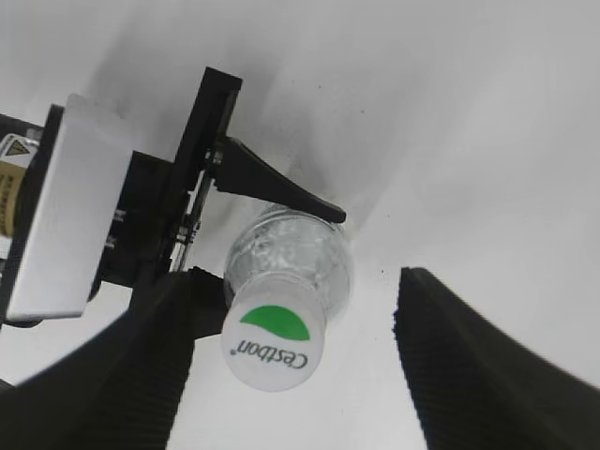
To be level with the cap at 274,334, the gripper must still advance 0.7 centimetres.
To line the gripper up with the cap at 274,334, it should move 0.7 centimetres to the left and 1.6 centimetres down.
